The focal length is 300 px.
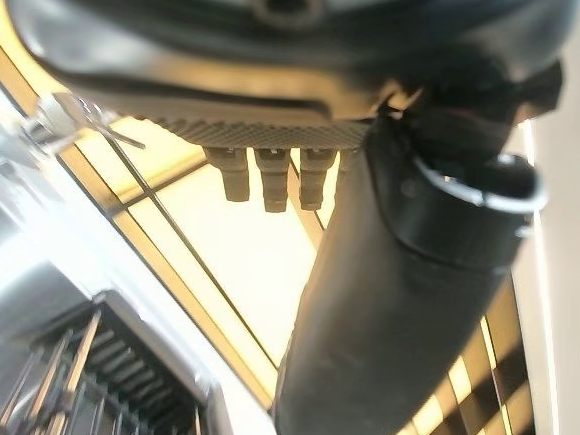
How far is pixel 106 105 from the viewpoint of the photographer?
58 millimetres

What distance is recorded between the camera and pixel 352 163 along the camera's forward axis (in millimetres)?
60

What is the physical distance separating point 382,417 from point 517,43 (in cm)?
8.2

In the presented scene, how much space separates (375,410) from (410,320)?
0.030 meters

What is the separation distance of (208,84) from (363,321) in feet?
0.173

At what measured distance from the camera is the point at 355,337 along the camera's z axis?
0.064 meters

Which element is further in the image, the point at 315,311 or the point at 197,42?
the point at 315,311

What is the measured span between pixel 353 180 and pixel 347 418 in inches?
2.41

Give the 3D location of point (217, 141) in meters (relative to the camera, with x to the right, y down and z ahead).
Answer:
(-0.018, -0.019, 0.080)

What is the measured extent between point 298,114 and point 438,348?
5.6cm

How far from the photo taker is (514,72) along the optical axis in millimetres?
47

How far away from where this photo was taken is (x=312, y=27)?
4.4 centimetres

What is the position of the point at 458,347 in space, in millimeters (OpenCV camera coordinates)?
(36, 28, 61)

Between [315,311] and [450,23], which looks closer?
[450,23]

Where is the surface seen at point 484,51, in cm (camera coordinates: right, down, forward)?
(2.9, -2.5, 4.5)

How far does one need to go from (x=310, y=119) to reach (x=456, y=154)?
28 mm

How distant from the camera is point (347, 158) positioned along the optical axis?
0.274 ft

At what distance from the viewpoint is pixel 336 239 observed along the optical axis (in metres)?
0.063

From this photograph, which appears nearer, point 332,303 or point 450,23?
point 450,23

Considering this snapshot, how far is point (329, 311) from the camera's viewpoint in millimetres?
66

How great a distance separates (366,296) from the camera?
5.9cm
